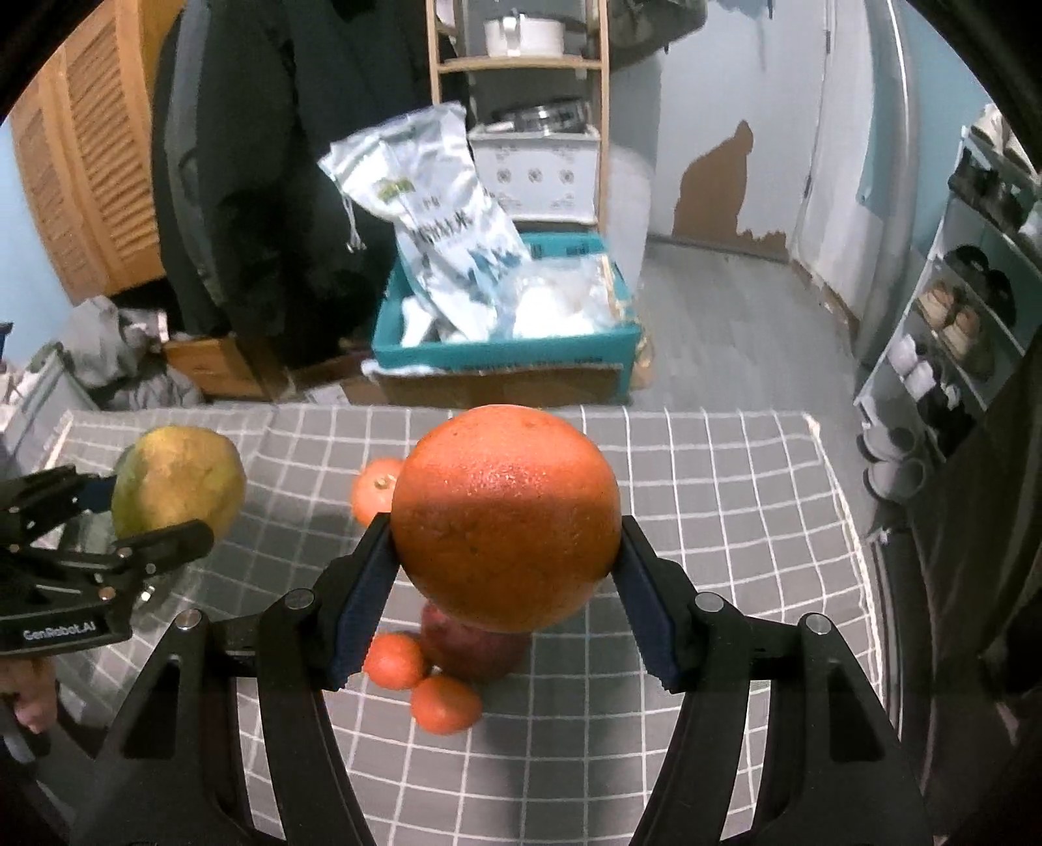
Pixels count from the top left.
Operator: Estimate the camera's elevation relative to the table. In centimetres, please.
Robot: about 30.0 cm
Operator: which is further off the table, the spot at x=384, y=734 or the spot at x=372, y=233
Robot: the spot at x=372, y=233
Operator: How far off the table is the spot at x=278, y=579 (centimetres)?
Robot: about 0.0 cm
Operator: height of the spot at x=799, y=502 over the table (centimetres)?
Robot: about 1.7 cm
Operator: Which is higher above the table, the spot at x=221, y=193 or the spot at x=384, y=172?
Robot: the spot at x=221, y=193
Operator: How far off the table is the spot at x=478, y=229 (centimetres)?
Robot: about 2.0 cm
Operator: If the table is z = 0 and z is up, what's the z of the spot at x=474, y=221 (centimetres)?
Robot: about 3.1 cm
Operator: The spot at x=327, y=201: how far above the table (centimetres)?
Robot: about 9.2 cm
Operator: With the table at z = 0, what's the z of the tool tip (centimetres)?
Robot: about 17.5 cm
